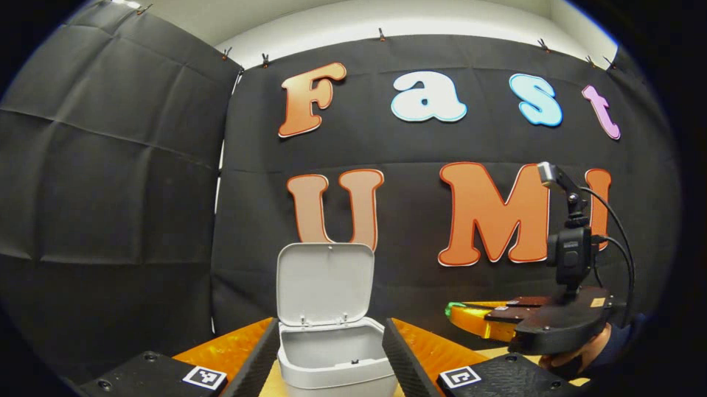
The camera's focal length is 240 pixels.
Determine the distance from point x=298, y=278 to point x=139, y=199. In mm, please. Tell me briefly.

Straight line: 544 millimeters.

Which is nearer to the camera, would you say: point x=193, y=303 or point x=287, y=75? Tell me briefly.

Point x=193, y=303, I think.

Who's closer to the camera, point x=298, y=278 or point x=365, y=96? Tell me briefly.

That's point x=298, y=278.

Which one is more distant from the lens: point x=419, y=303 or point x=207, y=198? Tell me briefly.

I think point x=207, y=198.

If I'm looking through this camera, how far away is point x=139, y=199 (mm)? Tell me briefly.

Point x=139, y=199 sits about 475 millimeters away.

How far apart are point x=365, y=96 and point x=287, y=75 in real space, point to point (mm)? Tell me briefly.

Best guess: 400 millimeters.

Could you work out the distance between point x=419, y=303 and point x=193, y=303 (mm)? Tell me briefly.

Just about 767 millimeters.

